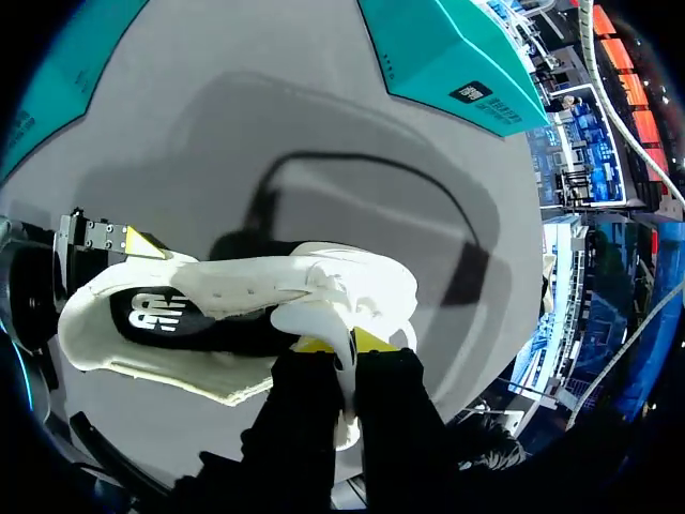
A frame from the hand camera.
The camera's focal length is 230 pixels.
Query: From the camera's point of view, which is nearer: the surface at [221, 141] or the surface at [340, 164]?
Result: the surface at [221, 141]
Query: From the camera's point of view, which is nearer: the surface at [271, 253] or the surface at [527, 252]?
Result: the surface at [271, 253]
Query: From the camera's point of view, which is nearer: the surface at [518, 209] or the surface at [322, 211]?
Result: the surface at [322, 211]
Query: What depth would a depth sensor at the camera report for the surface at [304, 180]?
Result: about 21 cm
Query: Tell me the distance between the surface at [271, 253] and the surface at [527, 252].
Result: about 61 cm
